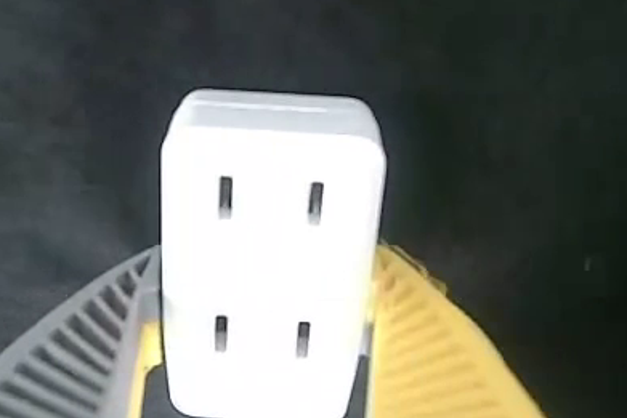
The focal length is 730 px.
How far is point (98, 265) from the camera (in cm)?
13.2
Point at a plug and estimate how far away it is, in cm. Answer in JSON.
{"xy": [273, 176], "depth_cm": 9.9}
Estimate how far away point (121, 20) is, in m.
0.114
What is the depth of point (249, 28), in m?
0.114
